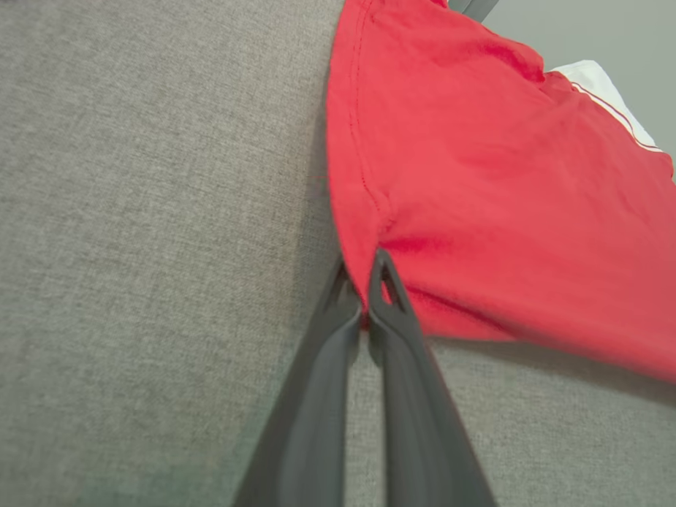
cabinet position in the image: Not in frame.
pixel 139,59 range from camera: 14.5 cm.
